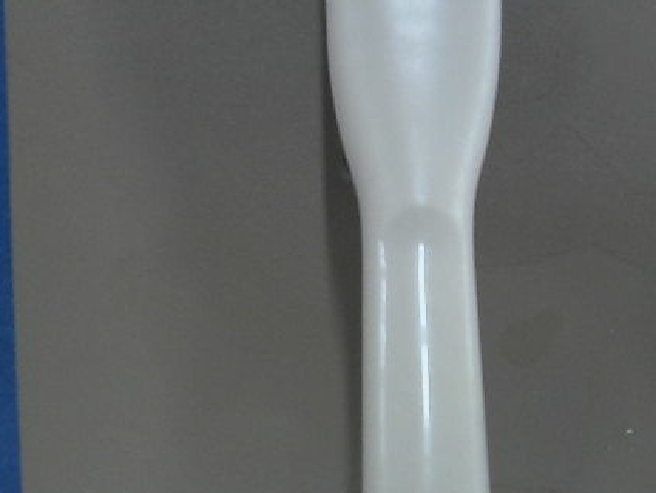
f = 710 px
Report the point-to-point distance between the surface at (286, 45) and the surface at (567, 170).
About 9.4cm, straight-line.
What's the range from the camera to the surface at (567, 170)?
Its depth is about 21.4cm.
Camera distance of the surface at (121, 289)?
22.9cm, roughly.
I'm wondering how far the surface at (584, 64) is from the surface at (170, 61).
Around 12.6cm.
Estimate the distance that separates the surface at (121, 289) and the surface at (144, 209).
My estimate is 2.7cm.
